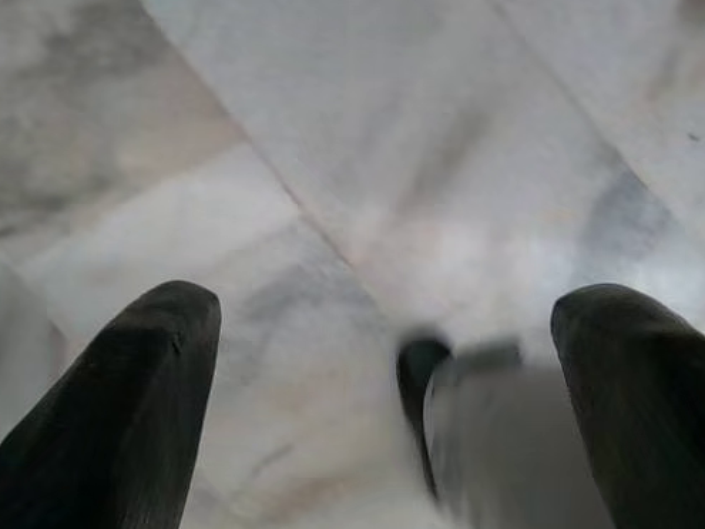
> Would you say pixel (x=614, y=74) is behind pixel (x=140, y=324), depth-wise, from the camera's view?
Yes.
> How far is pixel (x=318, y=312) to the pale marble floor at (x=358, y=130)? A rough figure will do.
21 cm.
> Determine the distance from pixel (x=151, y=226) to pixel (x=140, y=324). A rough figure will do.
62 cm.
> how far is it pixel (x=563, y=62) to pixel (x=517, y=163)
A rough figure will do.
13 cm.
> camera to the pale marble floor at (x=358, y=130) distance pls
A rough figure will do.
66 cm.
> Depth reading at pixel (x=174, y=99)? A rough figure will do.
67 cm.
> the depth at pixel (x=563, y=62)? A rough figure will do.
67 cm.
